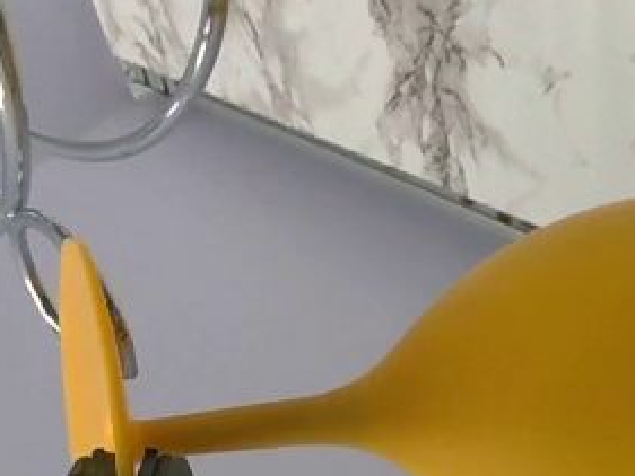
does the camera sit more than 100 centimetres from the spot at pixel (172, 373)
no
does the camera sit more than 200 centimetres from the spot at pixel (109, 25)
no
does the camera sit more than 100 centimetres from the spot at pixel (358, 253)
no
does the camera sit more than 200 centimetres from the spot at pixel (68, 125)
no
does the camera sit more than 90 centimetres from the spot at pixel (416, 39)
no
